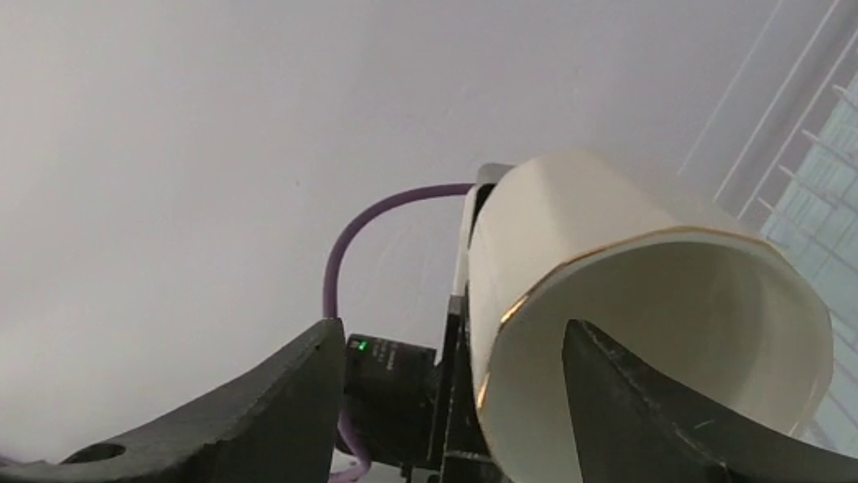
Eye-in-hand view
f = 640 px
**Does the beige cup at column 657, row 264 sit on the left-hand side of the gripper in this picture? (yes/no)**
No

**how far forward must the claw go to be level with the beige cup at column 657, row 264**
3.0 centimetres

